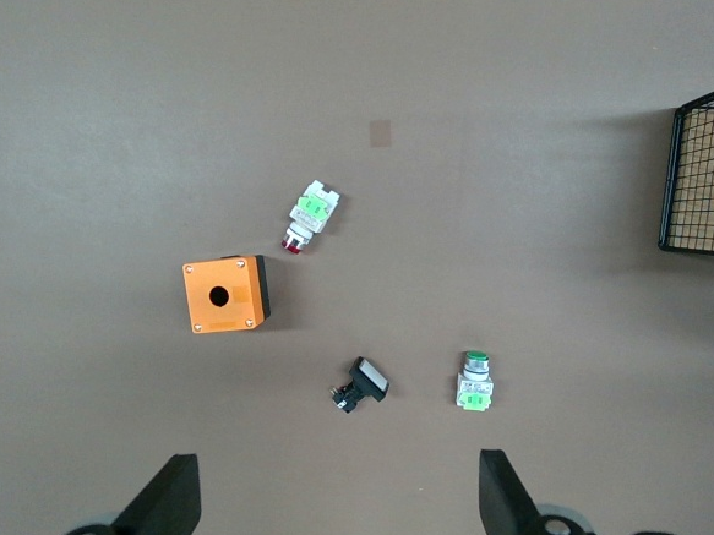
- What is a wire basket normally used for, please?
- Holding or storing items
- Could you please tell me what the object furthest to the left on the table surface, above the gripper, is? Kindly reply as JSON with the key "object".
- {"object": "orange box with a round hole"}
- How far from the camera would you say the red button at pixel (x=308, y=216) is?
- About 0.534 m.
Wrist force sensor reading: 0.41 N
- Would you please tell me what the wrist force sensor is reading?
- The wrist force sensor is reading 0.41 N.
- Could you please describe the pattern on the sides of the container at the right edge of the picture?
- It has a grid pattern of thin black wires.
